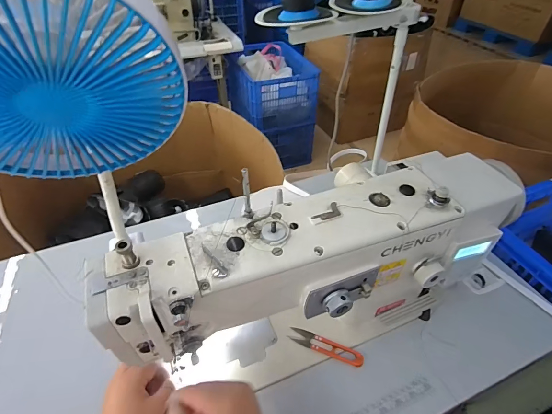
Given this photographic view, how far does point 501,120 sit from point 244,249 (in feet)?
6.766

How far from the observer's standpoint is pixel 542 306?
0.558 metres

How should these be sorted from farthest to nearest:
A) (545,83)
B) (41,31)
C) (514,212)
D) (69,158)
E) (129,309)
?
1. (545,83)
2. (514,212)
3. (129,309)
4. (69,158)
5. (41,31)

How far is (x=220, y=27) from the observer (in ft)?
5.754

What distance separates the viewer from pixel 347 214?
1.328 ft

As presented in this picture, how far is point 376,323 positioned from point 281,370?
6.56 inches

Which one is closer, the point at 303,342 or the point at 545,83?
the point at 303,342

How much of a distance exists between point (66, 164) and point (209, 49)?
5.196 feet

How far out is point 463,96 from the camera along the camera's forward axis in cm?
197.0

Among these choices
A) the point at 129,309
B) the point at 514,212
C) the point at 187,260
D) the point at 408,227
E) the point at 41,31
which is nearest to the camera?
the point at 41,31

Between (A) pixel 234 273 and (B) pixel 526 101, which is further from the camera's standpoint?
(B) pixel 526 101

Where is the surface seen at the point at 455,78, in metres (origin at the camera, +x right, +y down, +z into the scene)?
(1.072, -0.769, 1.944)

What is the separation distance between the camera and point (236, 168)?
1.398 metres

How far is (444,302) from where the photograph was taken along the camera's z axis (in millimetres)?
570

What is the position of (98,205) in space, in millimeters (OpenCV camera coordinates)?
(-637, -6, 1171)

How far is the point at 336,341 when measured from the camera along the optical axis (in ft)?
1.696

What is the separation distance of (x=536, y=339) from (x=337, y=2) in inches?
25.13

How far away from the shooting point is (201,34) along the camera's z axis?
170.1 cm

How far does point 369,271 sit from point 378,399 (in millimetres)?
192

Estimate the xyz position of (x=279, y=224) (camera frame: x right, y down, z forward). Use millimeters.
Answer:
(4, 20, 386)

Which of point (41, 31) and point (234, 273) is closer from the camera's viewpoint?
point (41, 31)

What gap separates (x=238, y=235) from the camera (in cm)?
38.1

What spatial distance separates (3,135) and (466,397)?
1.976 feet
